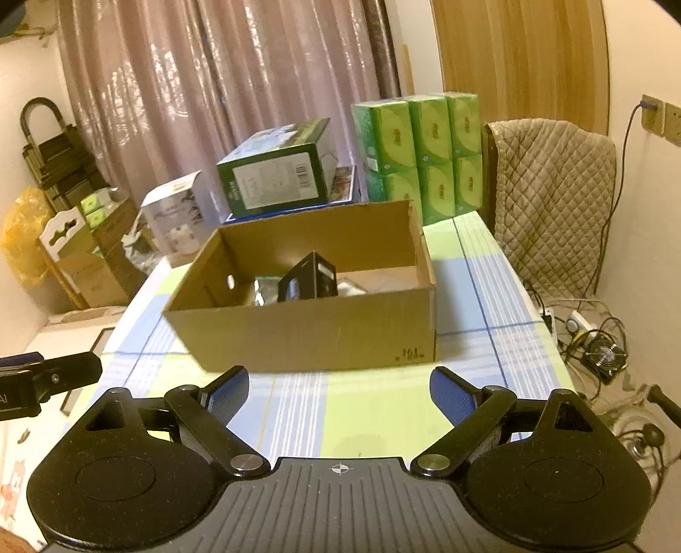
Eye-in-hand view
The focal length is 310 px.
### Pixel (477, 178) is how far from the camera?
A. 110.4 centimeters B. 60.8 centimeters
B

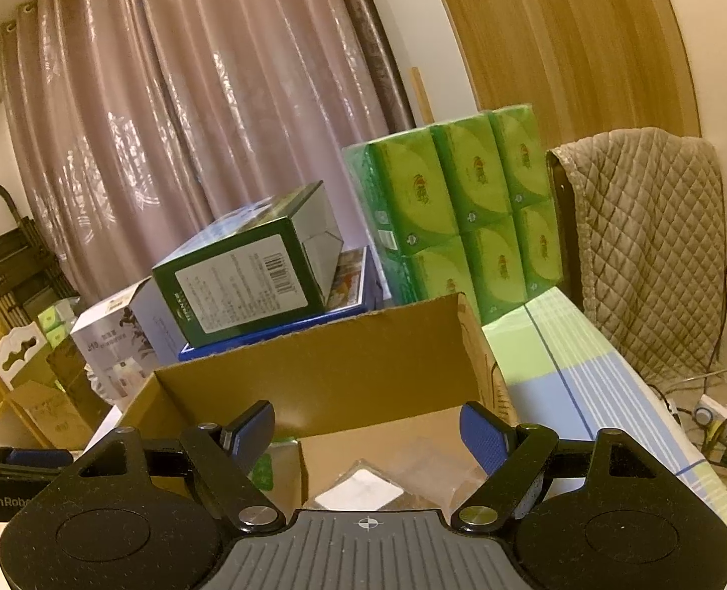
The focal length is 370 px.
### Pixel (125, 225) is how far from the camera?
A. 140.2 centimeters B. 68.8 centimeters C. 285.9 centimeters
A

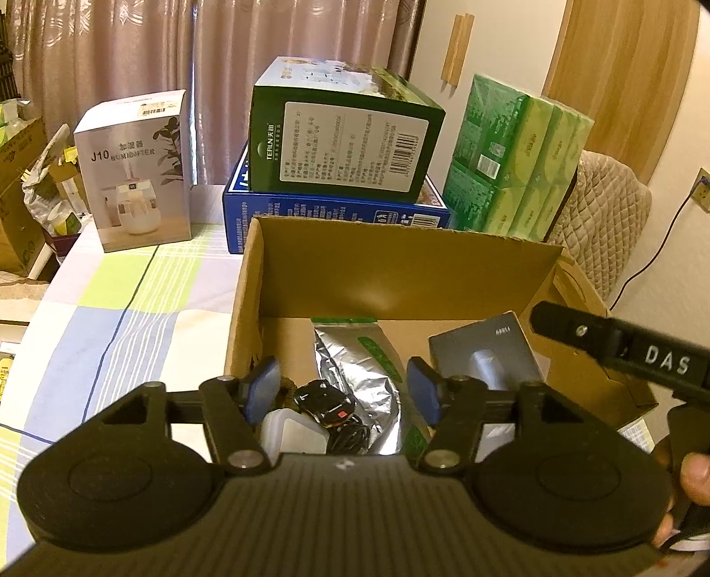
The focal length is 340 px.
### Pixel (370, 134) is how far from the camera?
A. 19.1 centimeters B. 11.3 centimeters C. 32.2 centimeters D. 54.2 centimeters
C

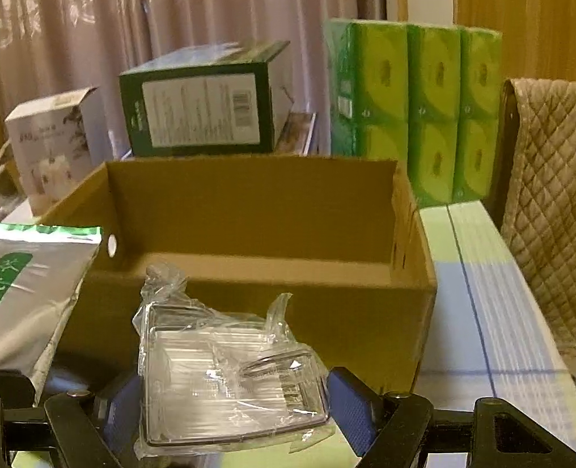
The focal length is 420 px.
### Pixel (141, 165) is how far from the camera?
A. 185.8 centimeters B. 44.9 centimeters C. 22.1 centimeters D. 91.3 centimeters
B

